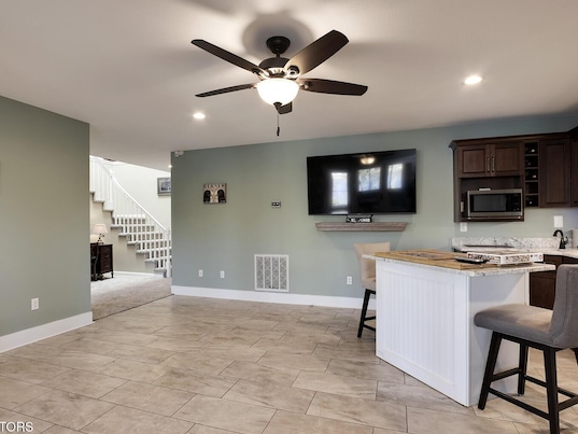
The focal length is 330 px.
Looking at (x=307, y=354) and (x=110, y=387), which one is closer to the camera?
(x=110, y=387)

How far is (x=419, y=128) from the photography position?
4.54 metres

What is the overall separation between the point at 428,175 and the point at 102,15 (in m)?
4.01

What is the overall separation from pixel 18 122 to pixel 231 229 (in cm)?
302

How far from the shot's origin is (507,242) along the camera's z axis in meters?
4.26

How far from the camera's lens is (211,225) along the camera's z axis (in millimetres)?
5554

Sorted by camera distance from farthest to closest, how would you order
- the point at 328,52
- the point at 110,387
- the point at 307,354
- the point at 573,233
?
the point at 573,233, the point at 307,354, the point at 110,387, the point at 328,52

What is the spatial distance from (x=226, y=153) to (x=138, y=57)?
3.01 meters

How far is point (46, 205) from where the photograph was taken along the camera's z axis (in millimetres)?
3649

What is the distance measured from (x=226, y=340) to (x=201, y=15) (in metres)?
2.95

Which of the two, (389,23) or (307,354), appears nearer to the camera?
(389,23)

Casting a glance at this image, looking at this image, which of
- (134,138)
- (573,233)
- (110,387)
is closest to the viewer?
(110,387)

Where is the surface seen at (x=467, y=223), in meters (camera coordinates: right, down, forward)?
(2.33, 0.09, 4.42)

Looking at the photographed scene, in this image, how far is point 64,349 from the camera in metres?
3.24

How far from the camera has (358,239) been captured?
4.82 meters

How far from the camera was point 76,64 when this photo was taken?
2554 millimetres

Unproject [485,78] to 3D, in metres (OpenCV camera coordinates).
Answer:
(1.70, -1.20, 2.94)

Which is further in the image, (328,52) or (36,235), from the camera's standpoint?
(36,235)

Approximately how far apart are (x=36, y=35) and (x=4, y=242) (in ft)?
7.04

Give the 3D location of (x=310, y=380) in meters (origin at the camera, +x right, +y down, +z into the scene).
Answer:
(0.17, 1.29, 2.63)

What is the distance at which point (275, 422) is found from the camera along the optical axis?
2.08 m

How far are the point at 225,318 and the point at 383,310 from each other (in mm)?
2186

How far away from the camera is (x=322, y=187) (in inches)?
190
